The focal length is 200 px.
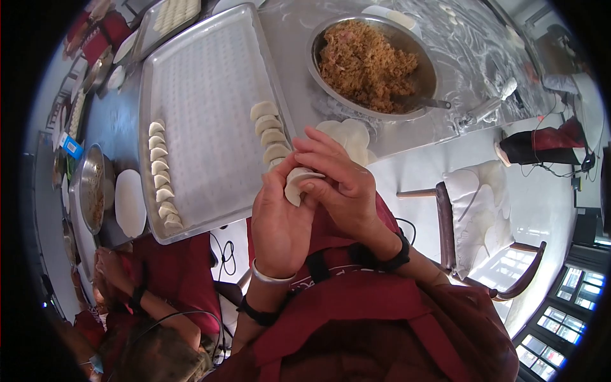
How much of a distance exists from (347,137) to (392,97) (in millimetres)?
144

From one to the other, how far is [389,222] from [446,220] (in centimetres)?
29.5

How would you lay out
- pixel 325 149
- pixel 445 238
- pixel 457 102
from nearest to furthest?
pixel 325 149 → pixel 457 102 → pixel 445 238

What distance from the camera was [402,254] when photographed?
26.7 centimetres

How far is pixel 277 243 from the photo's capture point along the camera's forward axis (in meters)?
0.19

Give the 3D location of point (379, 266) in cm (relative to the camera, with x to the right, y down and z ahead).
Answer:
(9.5, 11.8, 28.4)

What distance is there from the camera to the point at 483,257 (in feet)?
1.65

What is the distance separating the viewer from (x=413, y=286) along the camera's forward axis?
0.737ft

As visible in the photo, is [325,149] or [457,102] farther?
[457,102]

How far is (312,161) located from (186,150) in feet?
1.14

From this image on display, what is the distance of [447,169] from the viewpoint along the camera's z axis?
1.06 metres

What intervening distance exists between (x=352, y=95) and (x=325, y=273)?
355 millimetres

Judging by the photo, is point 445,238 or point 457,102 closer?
point 457,102

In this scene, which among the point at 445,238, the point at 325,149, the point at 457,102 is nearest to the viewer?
the point at 325,149

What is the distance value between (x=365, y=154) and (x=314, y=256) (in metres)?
0.22

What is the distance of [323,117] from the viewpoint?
38.6 cm

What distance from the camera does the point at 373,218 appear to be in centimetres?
23.7

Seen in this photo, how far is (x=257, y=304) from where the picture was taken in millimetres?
224

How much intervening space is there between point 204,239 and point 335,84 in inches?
25.32

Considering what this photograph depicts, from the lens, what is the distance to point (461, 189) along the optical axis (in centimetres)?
53.1

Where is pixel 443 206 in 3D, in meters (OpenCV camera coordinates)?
(0.431, 0.054, 0.582)

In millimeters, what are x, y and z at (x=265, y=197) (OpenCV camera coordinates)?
(-53, 6, 190)
